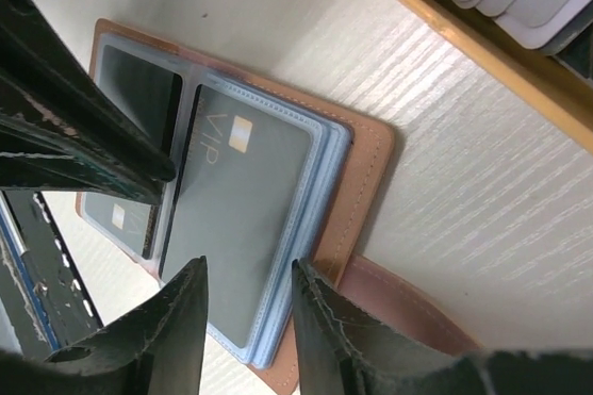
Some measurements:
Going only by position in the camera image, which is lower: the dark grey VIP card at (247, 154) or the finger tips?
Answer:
the finger tips
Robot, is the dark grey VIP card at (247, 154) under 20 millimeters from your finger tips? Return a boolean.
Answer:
false
